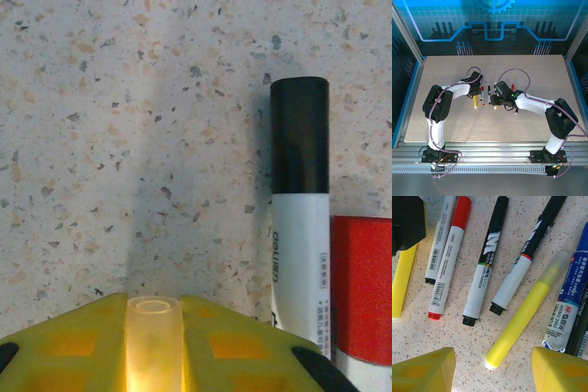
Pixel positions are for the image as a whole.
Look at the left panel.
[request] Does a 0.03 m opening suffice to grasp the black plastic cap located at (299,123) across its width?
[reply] yes
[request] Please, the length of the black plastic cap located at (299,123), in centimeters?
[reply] Best guess, 3.1 cm.
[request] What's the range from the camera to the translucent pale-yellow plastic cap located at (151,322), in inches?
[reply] It's about 3.2 in away.
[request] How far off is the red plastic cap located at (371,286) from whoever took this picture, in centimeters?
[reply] 8.4 cm or so.
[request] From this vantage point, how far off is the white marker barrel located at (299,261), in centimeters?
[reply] The camera is 8.3 cm from the white marker barrel located at (299,261).
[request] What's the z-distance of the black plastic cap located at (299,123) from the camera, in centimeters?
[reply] I'd say 8.3 cm.
